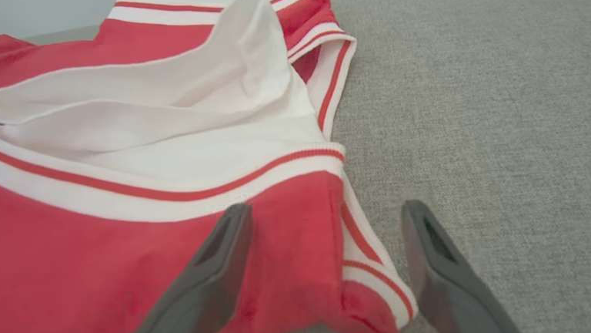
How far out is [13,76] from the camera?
0.28 metres

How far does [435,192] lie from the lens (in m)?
0.14

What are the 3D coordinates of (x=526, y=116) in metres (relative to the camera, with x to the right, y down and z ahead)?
(0.101, -0.023, 0.157)

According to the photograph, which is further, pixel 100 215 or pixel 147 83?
pixel 147 83

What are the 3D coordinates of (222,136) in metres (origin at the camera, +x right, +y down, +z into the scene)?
(-0.030, -0.012, 0.165)

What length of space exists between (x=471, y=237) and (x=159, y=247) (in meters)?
0.11

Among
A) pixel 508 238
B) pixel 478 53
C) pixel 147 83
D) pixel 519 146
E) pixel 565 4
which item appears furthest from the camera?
pixel 565 4

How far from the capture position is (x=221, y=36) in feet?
0.58

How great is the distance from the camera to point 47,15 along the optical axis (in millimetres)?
526

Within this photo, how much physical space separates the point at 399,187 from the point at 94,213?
4.67 inches

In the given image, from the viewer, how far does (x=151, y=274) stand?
12.7 centimetres

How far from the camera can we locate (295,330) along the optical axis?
11.2cm

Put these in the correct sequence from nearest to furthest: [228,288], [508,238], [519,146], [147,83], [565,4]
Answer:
[228,288], [508,238], [519,146], [147,83], [565,4]

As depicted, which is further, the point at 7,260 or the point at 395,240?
the point at 7,260

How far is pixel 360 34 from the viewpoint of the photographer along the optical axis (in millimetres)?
236

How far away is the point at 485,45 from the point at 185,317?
0.668 feet

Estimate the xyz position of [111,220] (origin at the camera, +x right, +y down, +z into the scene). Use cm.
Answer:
(-6.9, 2.1, 14.9)

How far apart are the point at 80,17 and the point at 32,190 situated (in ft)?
1.45

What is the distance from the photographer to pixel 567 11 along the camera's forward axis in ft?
0.72

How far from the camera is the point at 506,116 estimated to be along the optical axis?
159mm

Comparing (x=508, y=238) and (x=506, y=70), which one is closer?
(x=508, y=238)

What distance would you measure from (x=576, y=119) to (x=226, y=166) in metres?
0.15

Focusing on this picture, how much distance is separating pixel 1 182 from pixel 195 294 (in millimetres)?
139
